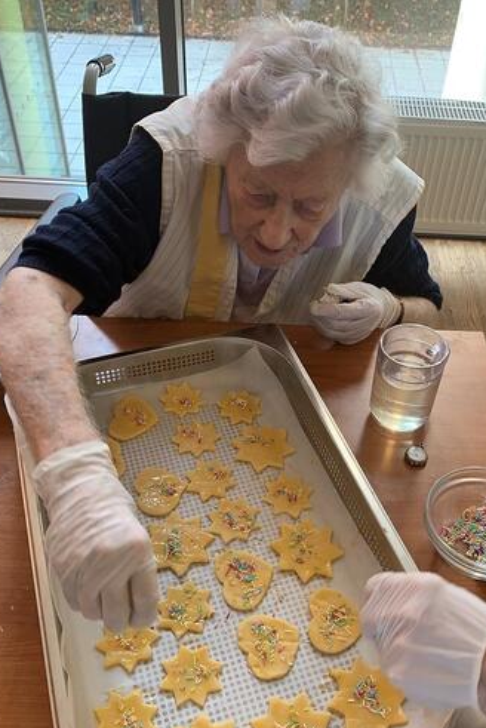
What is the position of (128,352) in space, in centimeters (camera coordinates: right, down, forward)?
(-20, -2, 127)

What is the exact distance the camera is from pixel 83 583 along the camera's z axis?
2.64ft

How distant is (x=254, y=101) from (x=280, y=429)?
539 millimetres

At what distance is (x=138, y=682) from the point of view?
906 millimetres

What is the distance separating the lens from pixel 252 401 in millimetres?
1265

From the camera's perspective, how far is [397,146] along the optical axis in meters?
1.27

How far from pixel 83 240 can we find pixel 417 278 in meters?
0.75

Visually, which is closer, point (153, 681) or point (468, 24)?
point (153, 681)

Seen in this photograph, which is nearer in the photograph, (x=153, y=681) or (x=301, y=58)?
(x=153, y=681)

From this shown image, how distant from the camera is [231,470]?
3.84 ft

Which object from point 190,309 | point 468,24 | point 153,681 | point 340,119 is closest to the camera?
point 153,681

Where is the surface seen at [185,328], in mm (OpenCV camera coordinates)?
(-108, -67, 1354)

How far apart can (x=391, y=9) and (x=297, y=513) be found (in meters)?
2.26

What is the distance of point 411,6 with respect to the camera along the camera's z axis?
268 cm

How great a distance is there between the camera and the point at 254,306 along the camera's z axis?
1.57 meters

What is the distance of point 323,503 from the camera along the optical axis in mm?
1127

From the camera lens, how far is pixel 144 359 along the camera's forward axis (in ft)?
4.14

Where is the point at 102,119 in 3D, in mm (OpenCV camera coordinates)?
(-339, -591, 1761)

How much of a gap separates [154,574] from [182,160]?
0.80 m

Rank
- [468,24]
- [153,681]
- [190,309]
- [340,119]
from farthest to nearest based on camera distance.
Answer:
[468,24] → [190,309] → [340,119] → [153,681]

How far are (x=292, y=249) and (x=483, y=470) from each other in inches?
21.0

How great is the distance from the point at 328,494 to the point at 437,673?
0.43 metres

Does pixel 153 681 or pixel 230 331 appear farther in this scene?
pixel 230 331
